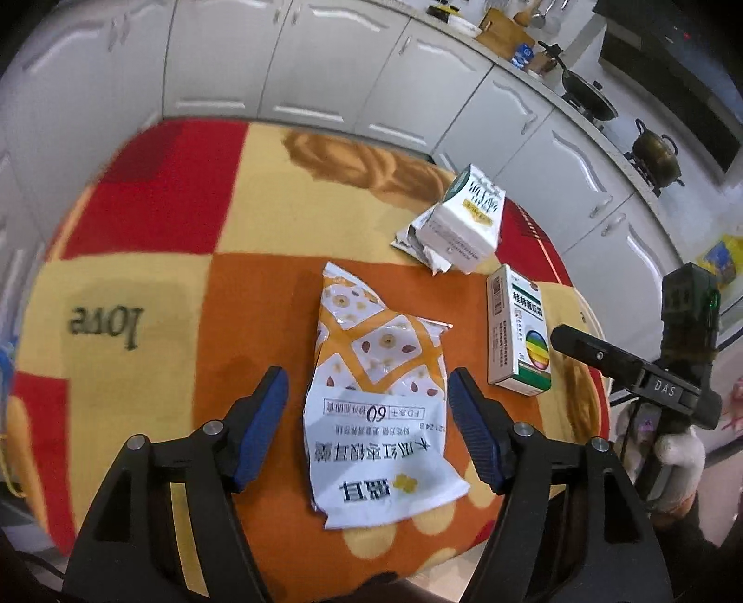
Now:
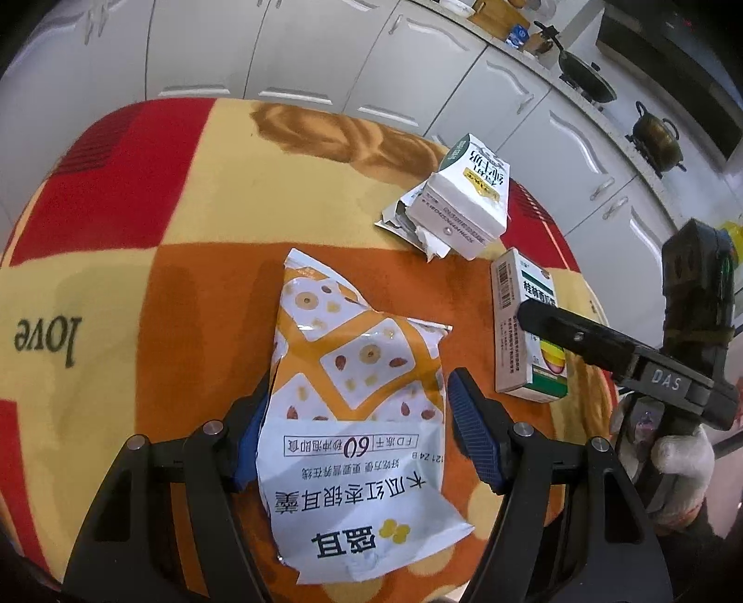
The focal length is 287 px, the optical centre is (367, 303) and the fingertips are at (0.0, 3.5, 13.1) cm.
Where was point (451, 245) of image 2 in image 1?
[452, 261]
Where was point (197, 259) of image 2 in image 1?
[246, 266]
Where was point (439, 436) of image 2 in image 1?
[441, 410]
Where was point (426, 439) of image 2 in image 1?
[431, 412]
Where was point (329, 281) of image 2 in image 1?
[356, 287]
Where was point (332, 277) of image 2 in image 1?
[359, 284]
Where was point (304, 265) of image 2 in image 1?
[337, 275]
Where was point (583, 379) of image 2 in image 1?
[570, 379]
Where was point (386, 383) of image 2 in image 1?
[400, 365]
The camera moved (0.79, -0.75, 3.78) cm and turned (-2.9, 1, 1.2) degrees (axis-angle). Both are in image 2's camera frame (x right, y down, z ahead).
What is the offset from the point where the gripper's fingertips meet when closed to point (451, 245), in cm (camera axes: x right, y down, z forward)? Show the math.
Match in image 1: (452, 261)
Lens distortion: small
With the camera's turn undone = (452, 261) rotated by (2.9, -1, -1.2) degrees = (446, 245)
Shift in x = 446 − 451 = -5 px, too small to triangulate
Depth by eye ≈ 15.8 cm
Right of the camera ≈ 4.8 cm
Down from the camera ≈ -3.4 cm
Offset = (right, down, depth) − fingertips = (4.8, -3.4, 15.8) − (0.0, 3.5, 13.1) = (4.8, -6.9, 2.7) cm
Between the fingers? no
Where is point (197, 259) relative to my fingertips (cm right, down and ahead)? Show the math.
Match in image 1: (246, 266)
Lens distortion: too large to triangulate
Depth by eye ≈ 12.2 cm
Right of the camera ≈ -8.4 cm
Down from the camera ≈ -2.2 cm
Offset = (right, down, depth) − fingertips = (-8.4, -2.2, 12.2) − (0.0, 3.5, 13.1) = (-8.4, -5.7, -0.9) cm
Between the fingers? no
